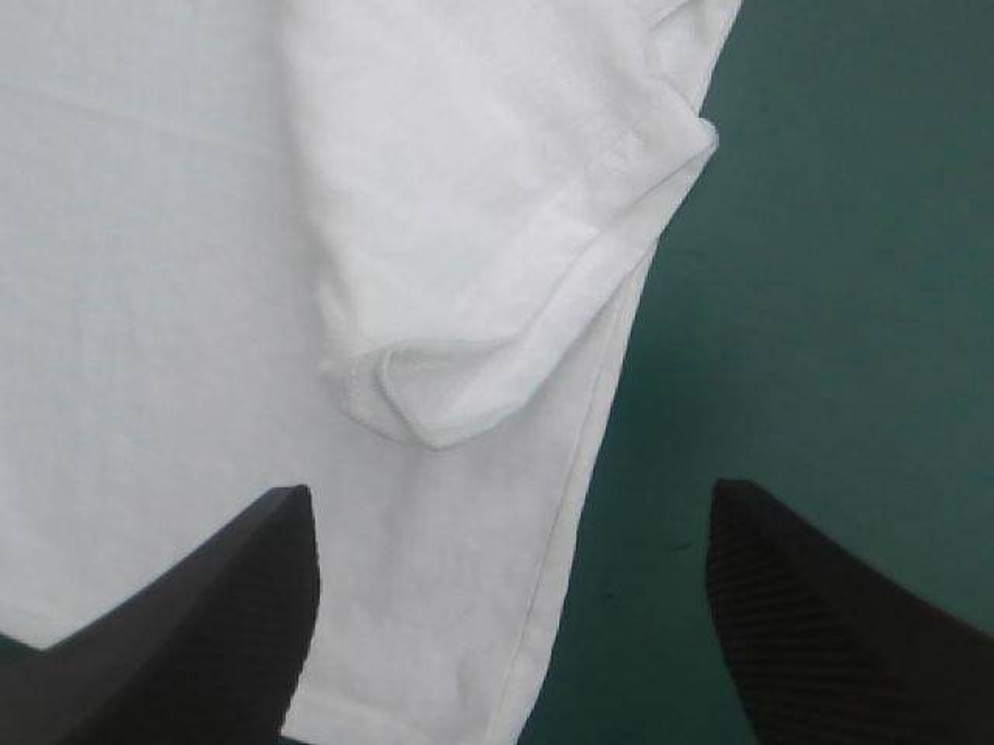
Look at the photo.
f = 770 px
Quick one: gripper-relative move to the white T-shirt at 499,155, all three components in cm? No need to be exact. 0 to the left, 4 up, 17 forward
